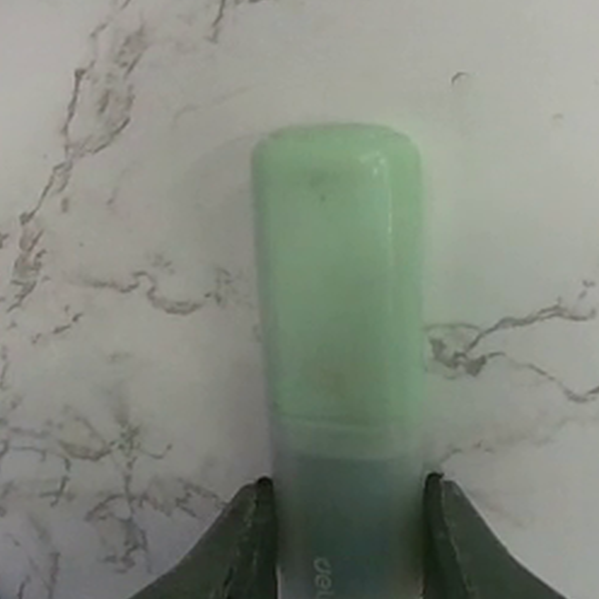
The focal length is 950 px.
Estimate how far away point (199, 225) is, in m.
0.151
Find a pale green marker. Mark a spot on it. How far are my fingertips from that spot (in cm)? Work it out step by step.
Where the fingertips would meet: pixel (353, 503), depth ≈ 14.9 cm
Pale green marker: pixel (336, 187), depth ≈ 13.3 cm
Forward = object depth - fingertip depth = 13.3 - 14.9 = -1.6 cm
Right of the fingertips ≈ -0.2 cm
Down from the fingertips ≈ -4.6 cm
Distance = √(forward² + right² + down²) = √((-1.6)² + (-0.2)² + (-4.6)²) = 4.9 cm
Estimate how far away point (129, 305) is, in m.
0.158
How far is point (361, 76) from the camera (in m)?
0.137
